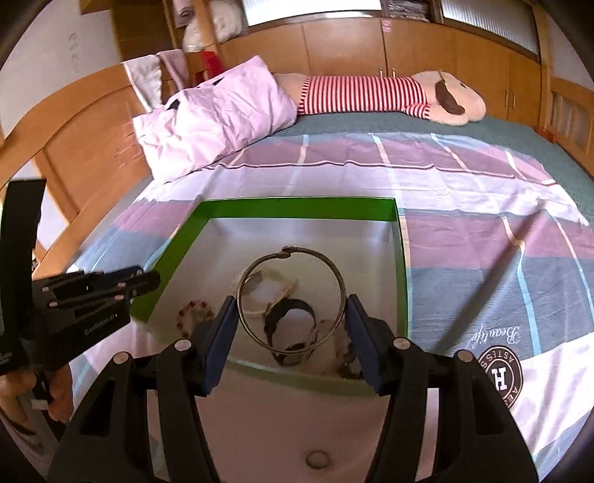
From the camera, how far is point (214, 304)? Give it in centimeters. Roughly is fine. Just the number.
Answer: 28
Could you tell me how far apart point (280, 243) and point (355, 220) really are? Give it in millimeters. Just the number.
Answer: 114
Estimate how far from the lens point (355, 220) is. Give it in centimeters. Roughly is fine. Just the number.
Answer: 29
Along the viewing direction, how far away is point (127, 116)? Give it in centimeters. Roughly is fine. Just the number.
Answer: 52
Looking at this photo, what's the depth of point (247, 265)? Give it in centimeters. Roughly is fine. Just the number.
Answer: 32
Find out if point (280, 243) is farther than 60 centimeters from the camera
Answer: Nope
